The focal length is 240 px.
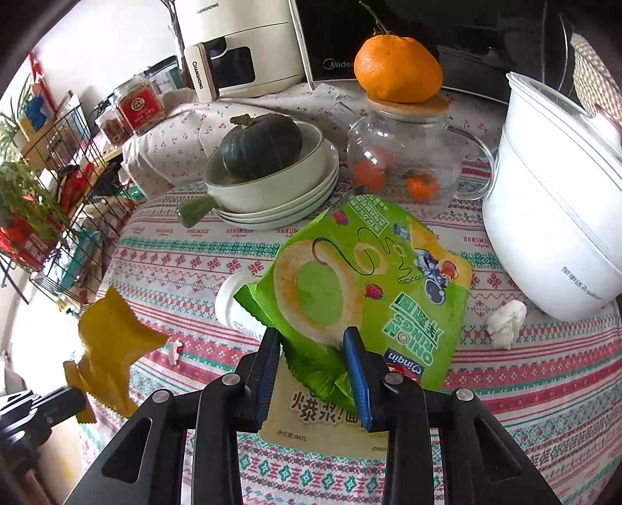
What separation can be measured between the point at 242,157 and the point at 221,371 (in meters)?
0.21

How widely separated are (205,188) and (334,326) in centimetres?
34.2

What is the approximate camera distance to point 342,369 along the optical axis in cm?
10.4

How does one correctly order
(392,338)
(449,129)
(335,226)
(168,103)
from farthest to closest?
1. (168,103)
2. (449,129)
3. (335,226)
4. (392,338)

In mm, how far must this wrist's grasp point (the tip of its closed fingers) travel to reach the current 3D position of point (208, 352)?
134

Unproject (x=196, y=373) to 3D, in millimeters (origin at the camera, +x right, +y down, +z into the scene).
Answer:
(-112, 97, 198)

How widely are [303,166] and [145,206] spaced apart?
333 millimetres

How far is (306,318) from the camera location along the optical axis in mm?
110

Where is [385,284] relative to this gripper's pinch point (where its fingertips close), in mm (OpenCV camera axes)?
(41, -30, 4)

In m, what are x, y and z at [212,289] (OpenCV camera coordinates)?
(-0.109, 0.018, 0.243)

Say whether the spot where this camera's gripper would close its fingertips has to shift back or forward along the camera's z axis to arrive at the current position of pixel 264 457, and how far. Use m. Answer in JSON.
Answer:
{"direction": "forward", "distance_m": 0.022}

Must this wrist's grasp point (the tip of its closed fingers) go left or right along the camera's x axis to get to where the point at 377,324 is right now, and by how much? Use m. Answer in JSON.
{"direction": "right", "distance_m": 0.033}

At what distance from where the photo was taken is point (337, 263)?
130mm

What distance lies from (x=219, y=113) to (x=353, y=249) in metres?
0.37

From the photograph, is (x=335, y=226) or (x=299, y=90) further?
(x=299, y=90)

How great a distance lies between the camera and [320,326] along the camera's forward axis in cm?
11.0

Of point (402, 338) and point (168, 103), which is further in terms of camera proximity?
point (168, 103)

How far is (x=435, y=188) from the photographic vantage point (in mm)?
238

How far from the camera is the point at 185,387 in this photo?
0.19 metres

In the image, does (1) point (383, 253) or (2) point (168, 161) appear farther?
(2) point (168, 161)

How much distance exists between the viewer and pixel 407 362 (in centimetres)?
11.3

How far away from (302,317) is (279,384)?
0.141ft

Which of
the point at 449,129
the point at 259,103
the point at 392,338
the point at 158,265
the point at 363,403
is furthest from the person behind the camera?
the point at 259,103

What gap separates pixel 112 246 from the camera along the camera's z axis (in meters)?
0.39

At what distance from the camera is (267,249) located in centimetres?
26.1

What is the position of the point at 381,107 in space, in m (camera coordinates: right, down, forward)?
(0.063, -0.150, 0.172)

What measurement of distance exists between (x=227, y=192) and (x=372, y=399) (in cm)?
22.0
